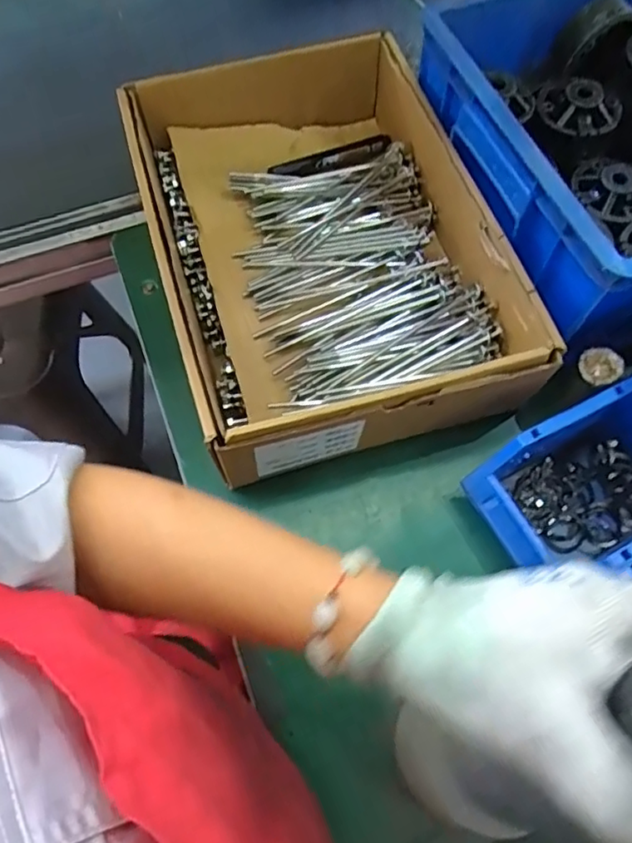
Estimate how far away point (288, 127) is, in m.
0.481
